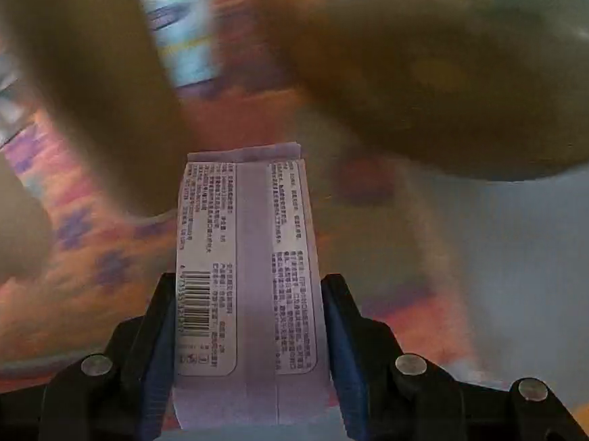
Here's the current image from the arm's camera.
estimated width of the flat lilac packet ... 0.038m
more remote of the dark round cushion and the flat lilac packet ... The dark round cushion
the flat lilac packet at column 248, row 275 to the dark round cushion at column 466, row 65 dist ... 0.260m
